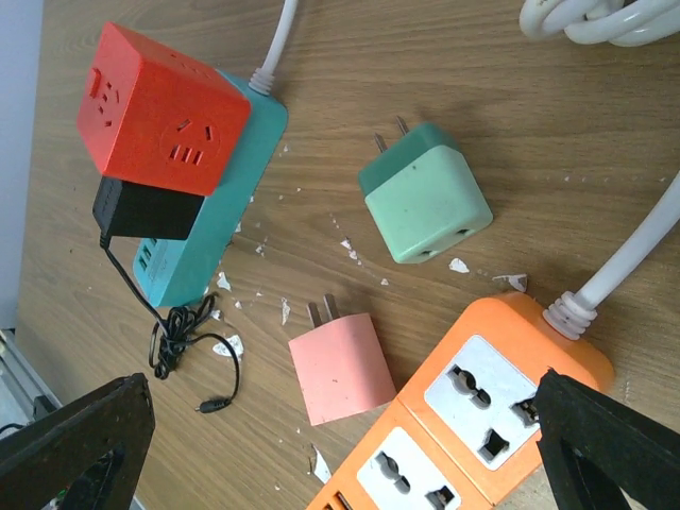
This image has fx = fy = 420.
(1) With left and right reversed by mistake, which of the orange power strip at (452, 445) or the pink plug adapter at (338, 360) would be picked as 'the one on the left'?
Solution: the orange power strip
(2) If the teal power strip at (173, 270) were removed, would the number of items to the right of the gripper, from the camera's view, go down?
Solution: no
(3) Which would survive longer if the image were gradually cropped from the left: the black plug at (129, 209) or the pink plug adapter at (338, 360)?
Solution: the pink plug adapter
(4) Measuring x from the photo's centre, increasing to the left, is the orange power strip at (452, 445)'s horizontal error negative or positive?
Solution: negative
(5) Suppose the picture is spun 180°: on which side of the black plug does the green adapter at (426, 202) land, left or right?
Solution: left
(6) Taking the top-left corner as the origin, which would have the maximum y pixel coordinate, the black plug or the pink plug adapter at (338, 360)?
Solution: the pink plug adapter
